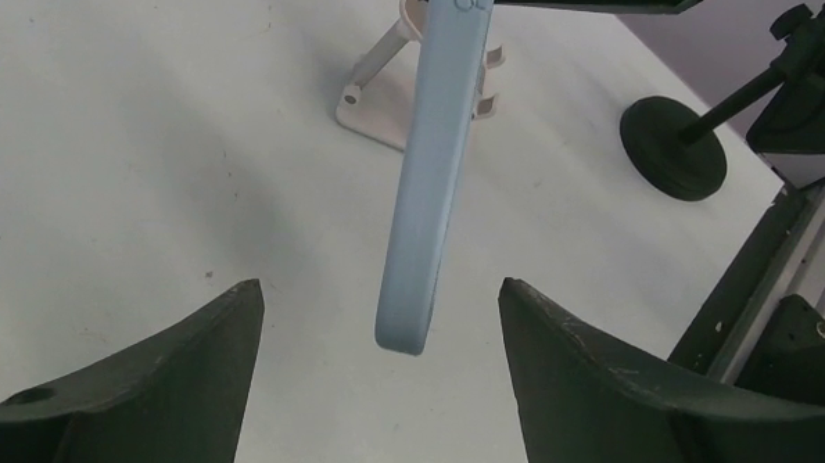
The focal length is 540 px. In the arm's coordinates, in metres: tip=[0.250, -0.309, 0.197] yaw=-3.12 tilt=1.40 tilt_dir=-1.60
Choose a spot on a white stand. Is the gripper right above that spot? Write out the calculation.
White stand: pixel (383, 119)
Spot straight below the gripper: (379, 279)
Error right in the picture: about 0.062 m
Error up in the picture: about 0.214 m
Picture right, in the arm's axes = (cos(yaw), sin(yaw)) = (cos(-3.12), sin(-3.12)) = (-1.000, -0.022)
Picture up, in the arm's axes = (-sin(yaw), cos(yaw)) = (0.022, -1.000)
Move = error right * picture right + error up * picture up = 0.062 * (-1.000, -0.022) + 0.214 * (0.022, -1.000) = (-0.057, -0.215) m
Goal = tip + move = (0.250, -0.309) + (-0.057, -0.215) = (0.193, -0.524) m
Distance to move = sqrt((-0.057)^2 + (-0.215)^2) = 0.222 m
Lined up (within 0.02 m)? 0.222 >= 0.02, so no
